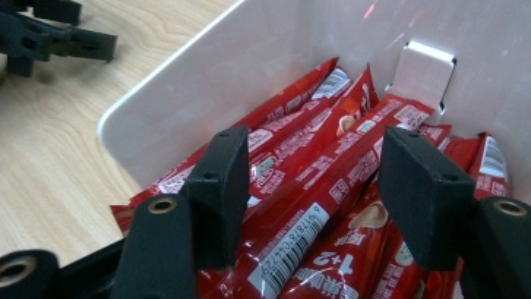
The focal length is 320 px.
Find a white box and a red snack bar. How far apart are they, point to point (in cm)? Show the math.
White box: at (347, 9), depth: about 16.5 cm
Red snack bar: at (325, 288), depth: about 9.0 cm
Offset in the image plane: about 11.1 cm
Depth offset = 16.5 - 9.0 = 7.5 cm
Straight-line distance = sqrt(offset in the image plane^2 + depth offset^2) = sqrt(11.1^2 + 7.5^2) = 13.4 cm
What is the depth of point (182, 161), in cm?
13.6
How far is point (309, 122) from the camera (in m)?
0.16
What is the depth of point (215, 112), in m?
0.14
